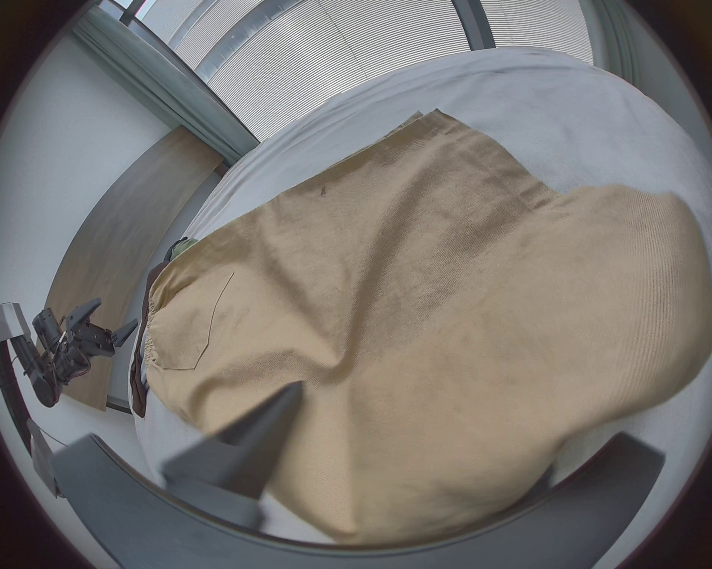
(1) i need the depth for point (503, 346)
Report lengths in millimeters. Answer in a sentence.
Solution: Point (503, 346) lies at roughly 64 mm from the camera.
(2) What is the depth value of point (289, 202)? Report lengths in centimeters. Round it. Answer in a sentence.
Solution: The distance between the lens and point (289, 202) is 18 cm.
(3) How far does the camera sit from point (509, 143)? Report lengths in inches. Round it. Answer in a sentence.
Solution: Point (509, 143) appears at a camera distance of 4 in.
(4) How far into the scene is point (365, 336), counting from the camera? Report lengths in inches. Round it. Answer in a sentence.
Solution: Along the camera's viewing axis, point (365, 336) is 4 in out.
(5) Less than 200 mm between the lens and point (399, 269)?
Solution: Yes.
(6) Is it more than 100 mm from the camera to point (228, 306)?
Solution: Yes.
